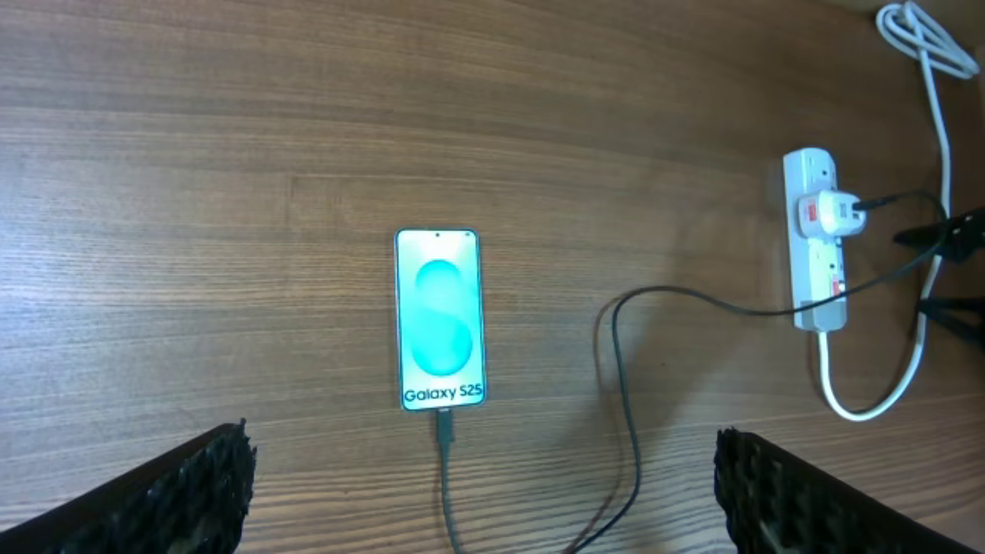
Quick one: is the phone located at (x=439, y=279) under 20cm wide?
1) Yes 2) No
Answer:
1
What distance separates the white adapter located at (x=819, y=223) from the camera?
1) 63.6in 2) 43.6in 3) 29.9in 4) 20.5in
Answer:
4
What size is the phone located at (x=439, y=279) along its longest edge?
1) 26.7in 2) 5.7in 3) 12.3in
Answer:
2
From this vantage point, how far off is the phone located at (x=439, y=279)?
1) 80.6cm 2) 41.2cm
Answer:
2
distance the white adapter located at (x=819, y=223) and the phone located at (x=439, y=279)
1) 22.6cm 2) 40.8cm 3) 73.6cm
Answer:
2
